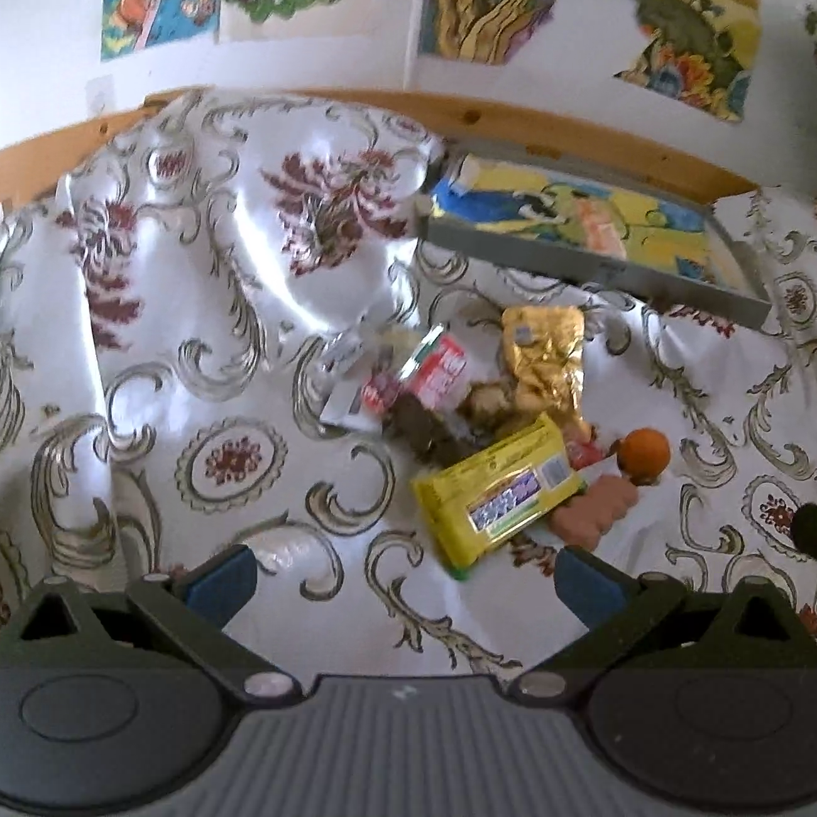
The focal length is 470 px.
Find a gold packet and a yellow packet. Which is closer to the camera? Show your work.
Gold packet: at (543, 339), depth ≈ 31.9 cm
Yellow packet: at (477, 503), depth ≈ 24.5 cm
Comparison: 24.5 < 31.9
Closer: yellow packet
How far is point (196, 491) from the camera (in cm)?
23.2
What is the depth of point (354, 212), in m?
0.384
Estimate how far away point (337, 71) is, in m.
0.518
